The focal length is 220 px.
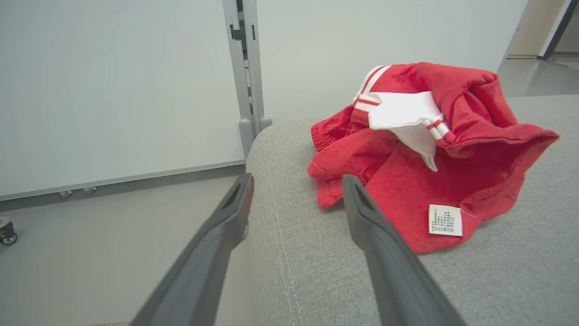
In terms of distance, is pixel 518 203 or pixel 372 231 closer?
pixel 372 231

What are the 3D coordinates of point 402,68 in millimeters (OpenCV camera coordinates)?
(130, -107, 250)

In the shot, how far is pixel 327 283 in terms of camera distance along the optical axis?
198 millimetres

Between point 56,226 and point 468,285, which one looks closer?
point 468,285

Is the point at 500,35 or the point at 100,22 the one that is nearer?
the point at 100,22

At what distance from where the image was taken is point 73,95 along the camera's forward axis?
577 millimetres

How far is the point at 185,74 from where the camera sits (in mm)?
618

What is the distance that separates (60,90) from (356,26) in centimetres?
83.8

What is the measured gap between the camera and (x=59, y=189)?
712 millimetres

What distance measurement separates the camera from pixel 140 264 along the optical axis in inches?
22.63

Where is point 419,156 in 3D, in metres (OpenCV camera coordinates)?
(0.128, -0.006, 0.215)

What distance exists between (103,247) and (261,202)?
59.9cm

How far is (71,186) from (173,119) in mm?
433

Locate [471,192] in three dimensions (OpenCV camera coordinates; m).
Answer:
(0.164, 0.027, 0.195)

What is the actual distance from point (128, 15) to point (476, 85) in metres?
0.70

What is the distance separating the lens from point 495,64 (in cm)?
83.4

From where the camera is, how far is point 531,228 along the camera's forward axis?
0.21 meters

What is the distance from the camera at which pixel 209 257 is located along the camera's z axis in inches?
2.63

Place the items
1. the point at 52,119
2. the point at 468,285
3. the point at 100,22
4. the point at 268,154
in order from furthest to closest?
the point at 52,119, the point at 100,22, the point at 268,154, the point at 468,285

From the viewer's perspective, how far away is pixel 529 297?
0.537 ft

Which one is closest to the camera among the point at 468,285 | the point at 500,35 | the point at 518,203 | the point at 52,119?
the point at 468,285

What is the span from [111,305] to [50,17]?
2.236 feet

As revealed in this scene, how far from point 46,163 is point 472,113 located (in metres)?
1.02
